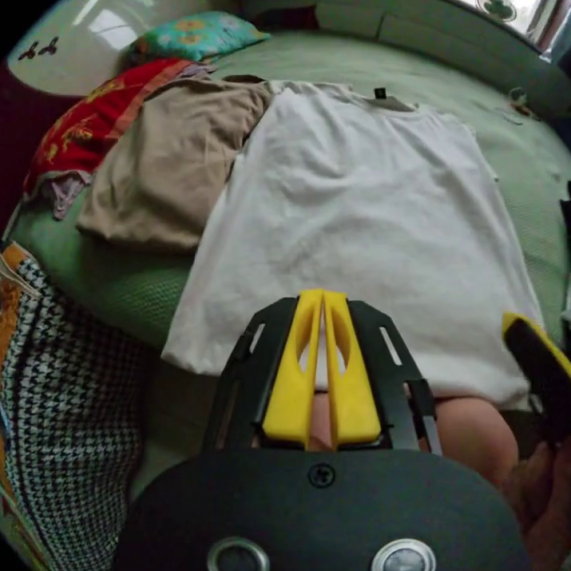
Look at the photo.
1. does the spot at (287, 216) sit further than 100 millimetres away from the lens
yes
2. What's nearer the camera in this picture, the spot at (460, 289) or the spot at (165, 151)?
the spot at (460, 289)
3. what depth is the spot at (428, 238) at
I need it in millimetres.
289 millimetres
